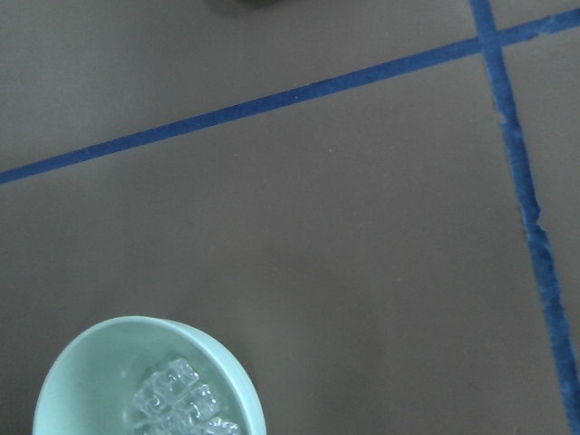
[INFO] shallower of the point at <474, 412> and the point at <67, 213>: The point at <474, 412>.
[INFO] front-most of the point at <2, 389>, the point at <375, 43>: The point at <375, 43>.
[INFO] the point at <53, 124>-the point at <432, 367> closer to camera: The point at <432, 367>.
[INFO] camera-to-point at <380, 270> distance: 24.0 cm.
